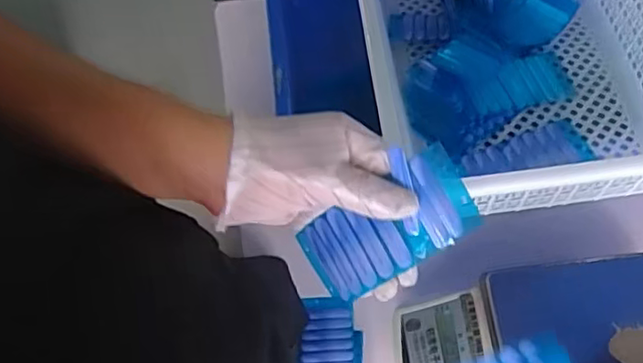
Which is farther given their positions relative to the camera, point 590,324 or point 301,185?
point 590,324

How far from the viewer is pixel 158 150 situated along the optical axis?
33.5 centimetres

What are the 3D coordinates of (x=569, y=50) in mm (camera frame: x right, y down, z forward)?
(241, -126, 582)

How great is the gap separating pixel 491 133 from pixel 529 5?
6.57 inches

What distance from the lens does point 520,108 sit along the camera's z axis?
535mm

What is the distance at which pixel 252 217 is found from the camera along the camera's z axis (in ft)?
1.124

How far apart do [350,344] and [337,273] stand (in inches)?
10.38

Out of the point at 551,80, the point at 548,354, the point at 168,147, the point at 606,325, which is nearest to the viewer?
the point at 548,354

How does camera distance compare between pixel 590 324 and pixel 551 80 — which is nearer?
pixel 590 324

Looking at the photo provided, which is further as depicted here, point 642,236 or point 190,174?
point 642,236

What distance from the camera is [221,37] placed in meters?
0.807

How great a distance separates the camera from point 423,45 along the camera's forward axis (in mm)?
592

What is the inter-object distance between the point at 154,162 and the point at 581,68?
41.6 cm

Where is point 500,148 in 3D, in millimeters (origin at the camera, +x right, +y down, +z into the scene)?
(158, -29, 525)

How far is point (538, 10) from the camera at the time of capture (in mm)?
602

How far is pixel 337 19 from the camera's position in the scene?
672 mm

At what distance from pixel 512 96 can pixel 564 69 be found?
76mm

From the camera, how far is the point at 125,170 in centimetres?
35.3

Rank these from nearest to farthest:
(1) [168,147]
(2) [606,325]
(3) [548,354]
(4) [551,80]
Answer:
1. (3) [548,354]
2. (1) [168,147]
3. (2) [606,325]
4. (4) [551,80]

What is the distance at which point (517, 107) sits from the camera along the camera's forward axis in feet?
1.757

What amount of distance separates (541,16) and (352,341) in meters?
0.375

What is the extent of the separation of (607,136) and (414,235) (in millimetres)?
271

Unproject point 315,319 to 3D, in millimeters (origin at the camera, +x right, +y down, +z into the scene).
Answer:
(-5, 143, 620)
